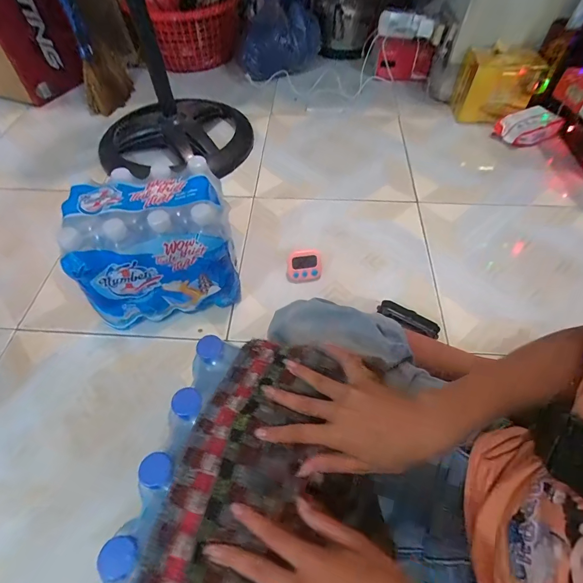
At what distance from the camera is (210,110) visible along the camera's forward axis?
40.80 inches

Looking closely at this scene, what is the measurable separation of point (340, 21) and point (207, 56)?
20.21 inches

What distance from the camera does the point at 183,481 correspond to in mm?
303

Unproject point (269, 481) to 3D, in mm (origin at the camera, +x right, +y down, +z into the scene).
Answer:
(-19, 166, 306)

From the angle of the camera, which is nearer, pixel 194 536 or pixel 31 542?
pixel 194 536

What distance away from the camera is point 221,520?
0.29 meters

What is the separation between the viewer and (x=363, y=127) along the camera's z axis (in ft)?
3.49

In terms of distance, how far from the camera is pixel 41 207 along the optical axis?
838 millimetres

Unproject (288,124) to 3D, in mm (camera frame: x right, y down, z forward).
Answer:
(-10, -511, 1072)

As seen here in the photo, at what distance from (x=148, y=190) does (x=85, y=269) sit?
0.15 metres

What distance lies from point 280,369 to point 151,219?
31.0 cm

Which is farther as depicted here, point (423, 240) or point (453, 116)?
point (453, 116)

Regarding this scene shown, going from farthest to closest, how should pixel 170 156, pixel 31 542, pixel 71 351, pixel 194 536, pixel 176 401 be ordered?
pixel 170 156, pixel 71 351, pixel 31 542, pixel 176 401, pixel 194 536

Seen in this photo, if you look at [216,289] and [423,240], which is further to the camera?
[423,240]

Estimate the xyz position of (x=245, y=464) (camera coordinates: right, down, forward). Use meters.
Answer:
(-0.041, 0.155, 0.313)

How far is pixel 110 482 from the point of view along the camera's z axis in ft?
1.66

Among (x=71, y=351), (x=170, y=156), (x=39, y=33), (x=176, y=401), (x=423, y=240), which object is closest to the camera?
(x=176, y=401)

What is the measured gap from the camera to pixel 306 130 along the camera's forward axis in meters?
1.05

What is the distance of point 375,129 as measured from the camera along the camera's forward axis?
1.06m

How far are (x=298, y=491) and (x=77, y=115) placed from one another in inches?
51.89

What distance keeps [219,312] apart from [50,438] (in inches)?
12.86

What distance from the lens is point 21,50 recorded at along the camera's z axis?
1059 millimetres

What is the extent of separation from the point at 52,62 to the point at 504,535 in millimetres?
1551
